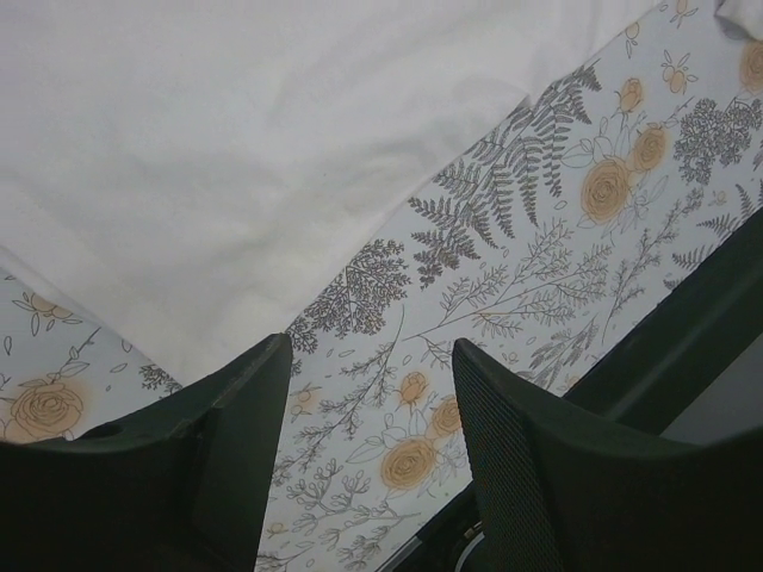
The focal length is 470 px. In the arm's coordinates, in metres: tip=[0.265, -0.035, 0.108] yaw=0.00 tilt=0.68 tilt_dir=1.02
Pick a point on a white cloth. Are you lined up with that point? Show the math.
White cloth: pixel (205, 154)
Where the gripper would land, going straight down: (295, 271)
Gap right in the image ≈ -0.037 m
Gap up in the image ≈ 0.057 m
Image right, in the arm's axes = (cos(yaw), sin(yaw)) = (cos(0.00), sin(0.00)) = (1.000, 0.000)
Image up, in the arm's axes = (-sin(yaw), cos(yaw)) = (0.000, 1.000)
Move = gap right · image right + gap up · image up = -0.037 · (1.000, 0.000) + 0.057 · (0.000, 1.000) = (-0.037, 0.057) m
Target = tip + move = (0.265, -0.035) + (-0.037, 0.057) = (0.228, 0.022) m
Distance to move = √((-0.037)² + 0.057²) = 0.068 m
Lined up (within 0.02 m)? 0.068 ≥ 0.02, so no
